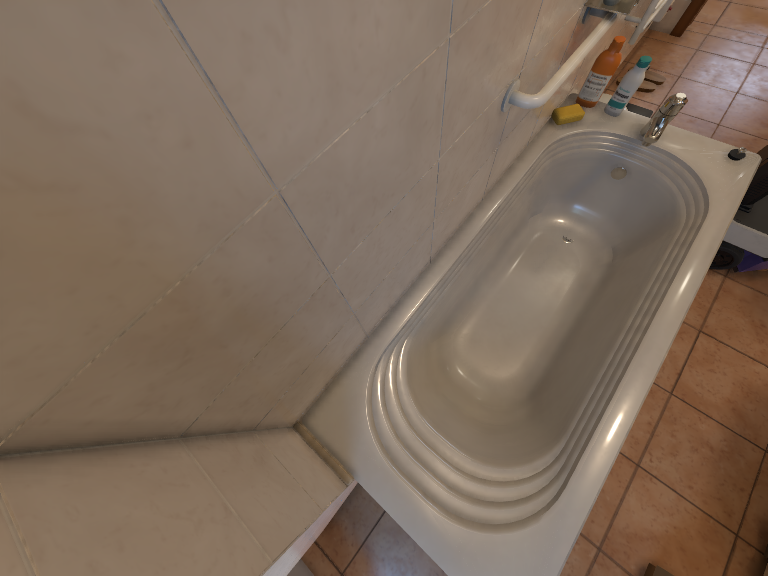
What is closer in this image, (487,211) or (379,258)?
(379,258)

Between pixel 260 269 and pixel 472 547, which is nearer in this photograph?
pixel 260 269

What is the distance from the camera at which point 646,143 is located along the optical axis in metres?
1.01

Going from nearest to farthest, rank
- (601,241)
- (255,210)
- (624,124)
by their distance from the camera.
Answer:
(255,210) < (624,124) < (601,241)

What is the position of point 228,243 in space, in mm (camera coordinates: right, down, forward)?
(-167, -48, 311)

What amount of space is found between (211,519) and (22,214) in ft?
1.21

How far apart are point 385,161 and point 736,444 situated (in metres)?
1.76

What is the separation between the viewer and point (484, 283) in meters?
1.36

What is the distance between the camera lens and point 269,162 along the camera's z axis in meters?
0.29

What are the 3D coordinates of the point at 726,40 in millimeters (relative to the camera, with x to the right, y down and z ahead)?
(2457, -1776, 2080)

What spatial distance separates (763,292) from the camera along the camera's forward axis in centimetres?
136.8

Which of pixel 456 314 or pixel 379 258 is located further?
pixel 456 314

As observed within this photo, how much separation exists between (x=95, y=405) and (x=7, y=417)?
6.1 centimetres

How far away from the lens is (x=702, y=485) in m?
1.11

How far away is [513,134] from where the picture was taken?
3.067 feet

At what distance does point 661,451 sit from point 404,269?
1318mm

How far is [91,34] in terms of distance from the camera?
16.2 centimetres

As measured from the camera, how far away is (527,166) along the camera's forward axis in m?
1.14

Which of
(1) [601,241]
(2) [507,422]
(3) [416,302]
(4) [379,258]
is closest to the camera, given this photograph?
(4) [379,258]

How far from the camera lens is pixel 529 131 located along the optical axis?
3.542 feet

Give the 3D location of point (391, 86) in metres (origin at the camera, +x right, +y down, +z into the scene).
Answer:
(0.010, -0.260, 0.374)

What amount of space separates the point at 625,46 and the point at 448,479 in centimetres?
260.7

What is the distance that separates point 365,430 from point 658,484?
1.21 m
